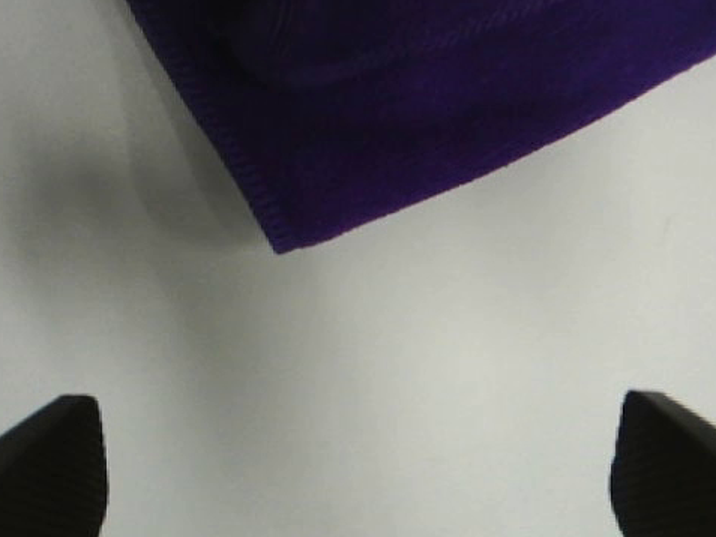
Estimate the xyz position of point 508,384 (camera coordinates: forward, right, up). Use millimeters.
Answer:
(212, 43, -33)

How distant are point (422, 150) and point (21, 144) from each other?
9.4cm

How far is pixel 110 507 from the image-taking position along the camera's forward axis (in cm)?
20.5

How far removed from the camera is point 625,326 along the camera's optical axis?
21.2cm

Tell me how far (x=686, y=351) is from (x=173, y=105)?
15.9cm

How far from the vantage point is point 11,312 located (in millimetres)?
185

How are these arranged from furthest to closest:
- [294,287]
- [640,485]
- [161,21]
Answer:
[294,287] > [161,21] > [640,485]

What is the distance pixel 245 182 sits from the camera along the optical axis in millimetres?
170

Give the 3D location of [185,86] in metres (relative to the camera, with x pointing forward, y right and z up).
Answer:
(0.166, -0.039, 0.041)

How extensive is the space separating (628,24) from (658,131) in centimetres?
3.1

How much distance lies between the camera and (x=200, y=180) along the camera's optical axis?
182 millimetres

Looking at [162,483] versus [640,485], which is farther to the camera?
[162,483]

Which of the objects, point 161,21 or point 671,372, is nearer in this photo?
point 161,21

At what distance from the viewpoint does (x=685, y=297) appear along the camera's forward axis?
213 mm

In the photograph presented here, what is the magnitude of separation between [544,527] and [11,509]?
17.7 cm

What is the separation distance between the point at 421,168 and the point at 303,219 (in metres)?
0.031

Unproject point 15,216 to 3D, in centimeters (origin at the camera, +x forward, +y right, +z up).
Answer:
(17.8, -8.2, 1.2)

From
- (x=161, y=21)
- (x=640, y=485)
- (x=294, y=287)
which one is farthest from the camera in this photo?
(x=294, y=287)

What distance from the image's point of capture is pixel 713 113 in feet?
0.648

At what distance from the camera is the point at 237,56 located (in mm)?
167

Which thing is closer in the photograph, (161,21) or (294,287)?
(161,21)

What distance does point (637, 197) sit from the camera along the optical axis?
0.660ft

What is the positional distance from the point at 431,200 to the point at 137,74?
0.078 m
